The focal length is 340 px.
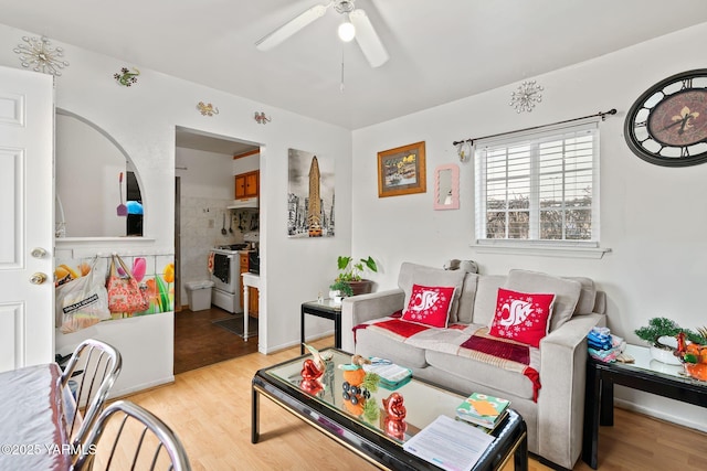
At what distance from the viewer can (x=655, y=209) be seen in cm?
221

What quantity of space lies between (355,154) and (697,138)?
296cm

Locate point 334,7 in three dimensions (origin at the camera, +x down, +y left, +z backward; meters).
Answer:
(-1.23, 0.10, -1.84)

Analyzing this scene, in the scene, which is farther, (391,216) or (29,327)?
(391,216)

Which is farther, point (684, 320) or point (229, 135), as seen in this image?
point (229, 135)

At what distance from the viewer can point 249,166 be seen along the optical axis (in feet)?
17.4

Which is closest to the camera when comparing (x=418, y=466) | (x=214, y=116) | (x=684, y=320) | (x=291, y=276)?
(x=418, y=466)

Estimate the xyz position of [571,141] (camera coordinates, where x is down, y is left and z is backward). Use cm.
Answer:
(-71, -164, -257)

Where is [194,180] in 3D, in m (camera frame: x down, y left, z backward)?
(-0.85, 2.43, -5.23)

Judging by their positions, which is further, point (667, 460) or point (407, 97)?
point (407, 97)

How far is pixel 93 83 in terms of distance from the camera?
7.68 ft

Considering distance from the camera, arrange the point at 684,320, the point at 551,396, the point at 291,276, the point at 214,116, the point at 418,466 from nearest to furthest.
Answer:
the point at 418,466
the point at 551,396
the point at 684,320
the point at 214,116
the point at 291,276

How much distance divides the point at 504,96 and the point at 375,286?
7.55ft

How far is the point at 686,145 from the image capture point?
2105 millimetres

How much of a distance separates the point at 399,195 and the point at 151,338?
2.61m

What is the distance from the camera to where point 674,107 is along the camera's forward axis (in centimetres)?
214

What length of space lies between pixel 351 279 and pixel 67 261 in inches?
96.1

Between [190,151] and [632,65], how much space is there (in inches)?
204

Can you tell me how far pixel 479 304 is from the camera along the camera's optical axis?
8.79ft

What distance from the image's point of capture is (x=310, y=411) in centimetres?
161

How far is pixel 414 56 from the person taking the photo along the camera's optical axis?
238 cm

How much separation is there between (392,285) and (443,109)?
1881 millimetres

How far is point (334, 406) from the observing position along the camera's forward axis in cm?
161
